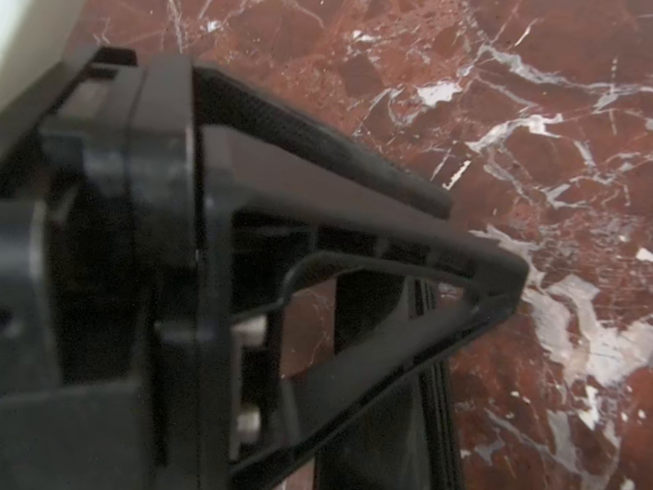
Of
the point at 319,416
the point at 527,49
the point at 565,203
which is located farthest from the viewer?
the point at 527,49

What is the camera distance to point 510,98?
21.8cm

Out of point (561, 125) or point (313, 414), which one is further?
point (561, 125)

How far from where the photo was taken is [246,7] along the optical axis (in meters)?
0.321

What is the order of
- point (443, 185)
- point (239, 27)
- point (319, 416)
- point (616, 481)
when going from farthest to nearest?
point (239, 27)
point (443, 185)
point (616, 481)
point (319, 416)

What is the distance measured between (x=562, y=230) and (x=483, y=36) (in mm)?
116

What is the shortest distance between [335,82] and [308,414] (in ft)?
0.655

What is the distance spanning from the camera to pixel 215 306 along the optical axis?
67mm

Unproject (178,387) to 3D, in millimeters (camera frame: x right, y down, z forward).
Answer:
(-22, 20, 71)

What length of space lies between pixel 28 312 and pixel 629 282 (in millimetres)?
179

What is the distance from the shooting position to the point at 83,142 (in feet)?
0.216

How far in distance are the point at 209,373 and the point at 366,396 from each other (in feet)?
0.140

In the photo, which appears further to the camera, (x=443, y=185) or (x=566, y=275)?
(x=443, y=185)

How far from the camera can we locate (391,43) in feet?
0.854

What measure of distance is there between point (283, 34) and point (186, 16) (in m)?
0.090

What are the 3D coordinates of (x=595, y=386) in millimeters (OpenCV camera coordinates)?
(90, 44, 150)

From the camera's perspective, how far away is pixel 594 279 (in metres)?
0.167

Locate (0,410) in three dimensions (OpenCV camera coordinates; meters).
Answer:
(-0.037, 0.018, 0.056)

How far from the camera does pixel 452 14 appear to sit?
25.7 centimetres

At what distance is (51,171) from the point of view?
0.217ft

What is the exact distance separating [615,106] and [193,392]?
20.8 centimetres

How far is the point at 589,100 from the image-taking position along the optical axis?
20.3cm

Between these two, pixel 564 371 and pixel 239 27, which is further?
pixel 239 27
